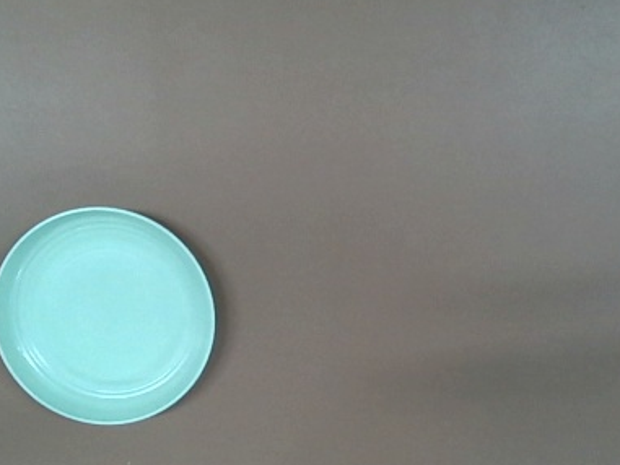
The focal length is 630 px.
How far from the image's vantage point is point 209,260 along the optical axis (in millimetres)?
571

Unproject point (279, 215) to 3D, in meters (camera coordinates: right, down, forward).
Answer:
(-0.028, -0.015, 0.570)

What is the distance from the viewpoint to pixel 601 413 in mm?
608

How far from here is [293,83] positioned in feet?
1.830

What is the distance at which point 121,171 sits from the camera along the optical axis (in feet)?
1.830

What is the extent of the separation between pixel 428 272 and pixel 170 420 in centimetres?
28.1

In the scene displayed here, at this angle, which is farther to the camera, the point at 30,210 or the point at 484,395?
the point at 484,395

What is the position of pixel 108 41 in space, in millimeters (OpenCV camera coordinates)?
(-175, -165, 545)

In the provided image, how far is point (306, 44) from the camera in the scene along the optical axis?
21.84 inches

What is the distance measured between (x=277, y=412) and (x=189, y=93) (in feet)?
0.998

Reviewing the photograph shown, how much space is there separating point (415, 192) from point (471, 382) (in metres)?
0.189

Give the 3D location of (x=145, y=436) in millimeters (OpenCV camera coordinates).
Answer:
(-158, 196, 586)

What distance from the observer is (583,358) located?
0.601m

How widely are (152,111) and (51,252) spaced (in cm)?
15.6

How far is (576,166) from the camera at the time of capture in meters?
0.580

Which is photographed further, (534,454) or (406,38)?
(534,454)

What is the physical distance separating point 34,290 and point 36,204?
0.078 metres

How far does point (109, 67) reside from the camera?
21.54 inches

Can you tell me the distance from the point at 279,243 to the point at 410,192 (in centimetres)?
12.7

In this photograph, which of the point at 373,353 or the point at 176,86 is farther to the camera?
the point at 373,353

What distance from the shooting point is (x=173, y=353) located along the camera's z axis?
0.571 metres
